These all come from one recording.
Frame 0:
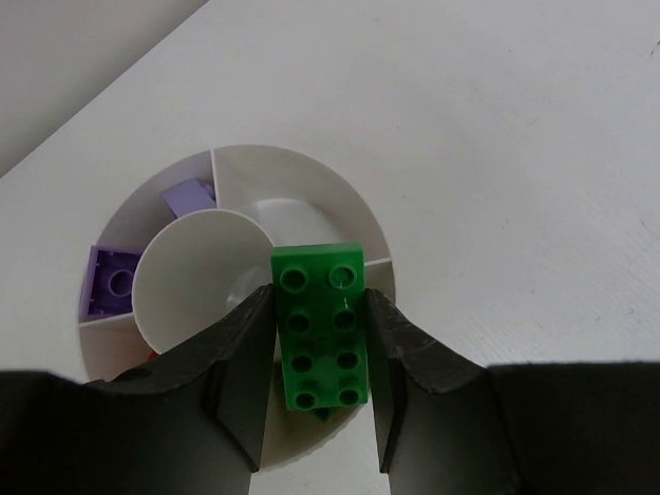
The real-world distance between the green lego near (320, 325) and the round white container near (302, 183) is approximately 89mm.
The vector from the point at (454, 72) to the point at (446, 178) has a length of 86mm.
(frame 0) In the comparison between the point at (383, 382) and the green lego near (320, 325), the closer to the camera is the point at (383, 382).
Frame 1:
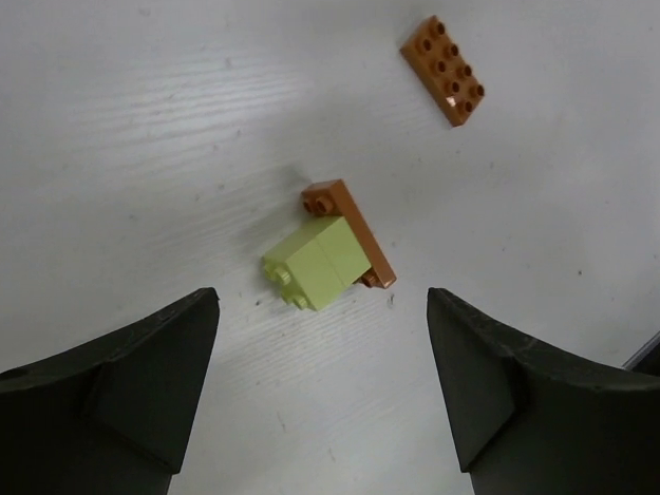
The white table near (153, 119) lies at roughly 190mm from the camera.
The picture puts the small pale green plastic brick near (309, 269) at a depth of 198mm.
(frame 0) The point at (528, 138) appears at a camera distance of 280mm.
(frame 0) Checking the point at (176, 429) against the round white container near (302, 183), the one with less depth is the point at (176, 429).
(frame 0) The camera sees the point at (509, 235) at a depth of 264mm.
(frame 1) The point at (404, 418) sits 271mm from the camera.
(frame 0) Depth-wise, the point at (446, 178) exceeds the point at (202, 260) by 86mm.
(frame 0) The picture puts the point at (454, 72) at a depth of 302mm.
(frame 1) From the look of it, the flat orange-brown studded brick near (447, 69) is 261mm from the camera.
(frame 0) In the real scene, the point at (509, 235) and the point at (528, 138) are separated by 72mm, point to point.
